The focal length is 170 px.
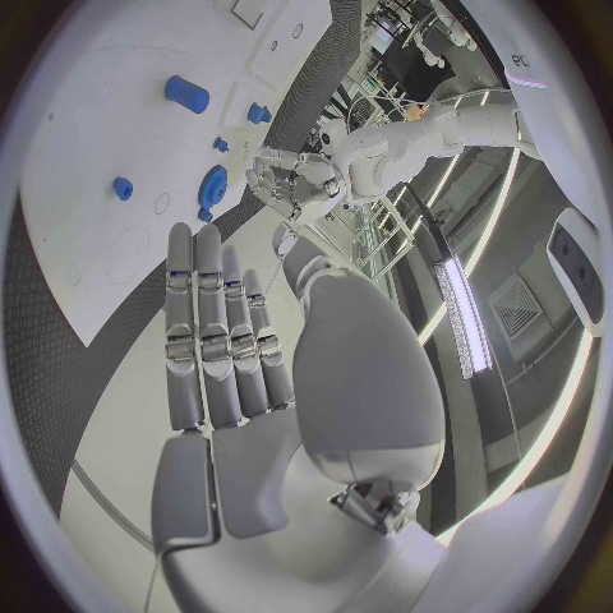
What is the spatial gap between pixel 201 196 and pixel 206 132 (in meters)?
0.086

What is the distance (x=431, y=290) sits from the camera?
2.250m

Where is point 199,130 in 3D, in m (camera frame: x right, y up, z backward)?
(-0.117, 0.166, -0.142)

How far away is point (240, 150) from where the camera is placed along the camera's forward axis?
253 mm

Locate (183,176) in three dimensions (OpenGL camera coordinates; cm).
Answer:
(-14.8, 13.3, -16.7)

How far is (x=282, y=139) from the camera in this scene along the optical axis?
397mm

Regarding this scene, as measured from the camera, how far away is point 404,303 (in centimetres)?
249.9

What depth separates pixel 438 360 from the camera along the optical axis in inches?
77.68

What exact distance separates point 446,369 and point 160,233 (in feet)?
9.386

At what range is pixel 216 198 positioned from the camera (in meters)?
0.246

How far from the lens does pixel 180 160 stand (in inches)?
5.71

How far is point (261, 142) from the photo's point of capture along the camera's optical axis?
0.977ft

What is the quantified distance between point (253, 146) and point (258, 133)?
25mm

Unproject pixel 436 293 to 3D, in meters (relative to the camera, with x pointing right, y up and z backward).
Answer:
(2.082, 0.161, -2.137)

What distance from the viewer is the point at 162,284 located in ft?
0.856
